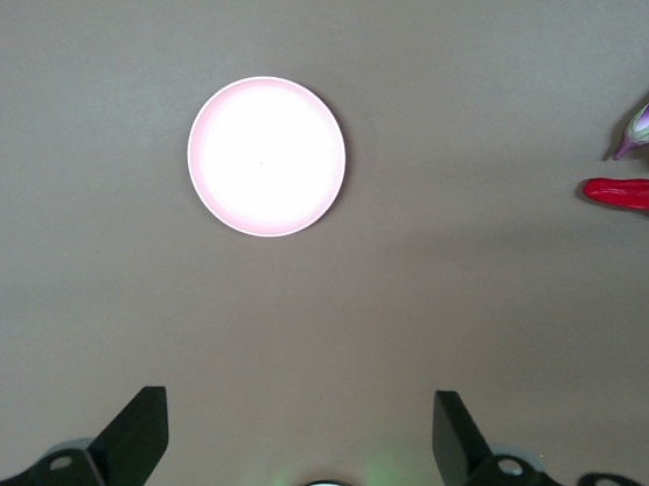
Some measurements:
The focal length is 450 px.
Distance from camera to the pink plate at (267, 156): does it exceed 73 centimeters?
Nope

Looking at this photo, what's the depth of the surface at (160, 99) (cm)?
Its depth is about 57.8 centimeters.

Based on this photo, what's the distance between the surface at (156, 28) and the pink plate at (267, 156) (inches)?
Roughly 8.1 inches in a straight line.

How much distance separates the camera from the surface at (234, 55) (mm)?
Maybe 561 millimeters.

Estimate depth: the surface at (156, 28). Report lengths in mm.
Approximately 557 millimeters.

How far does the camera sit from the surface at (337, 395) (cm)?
About 67.5 centimeters.

